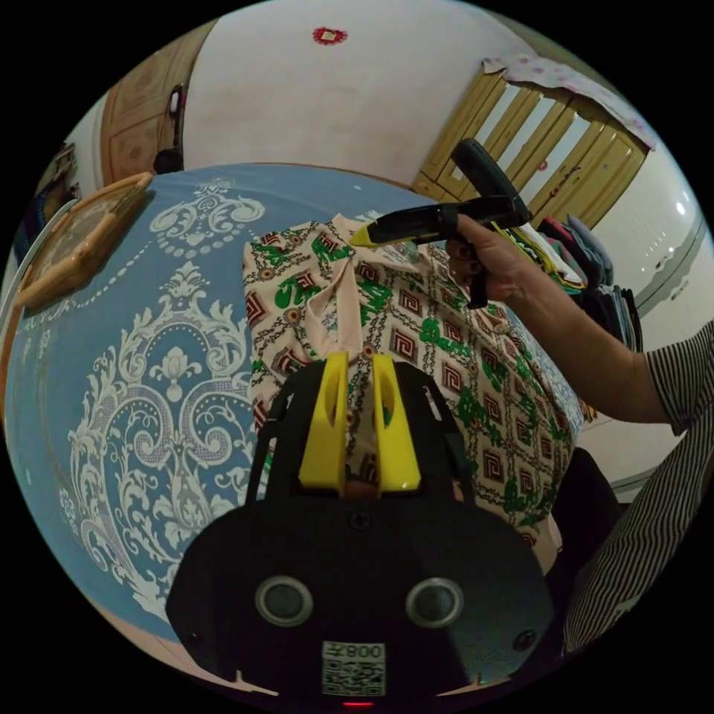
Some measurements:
Question: What's the z-distance of pixel (431, 185) from the camera, in centimetres? Just the number.
Answer: 171.8

Question: Which is more close to camera, pixel (248, 328) or pixel (352, 209)?
Answer: pixel (248, 328)

Question: Give the depth of pixel (187, 382) relative to the camera. Measure in centimetres. Just the number.
Answer: 17.9

Question: Need depth of pixel (232, 285) from the camera. Measure in centimetres. Just the number.
Answer: 24.5

Question: Compute the depth of pixel (302, 267) in camera coordinates. Measure in centimetres. Just the number.
Answer: 28.5

Question: I'm checking: pixel (359, 308) further than 20 centimetres from the camera?
Answer: yes

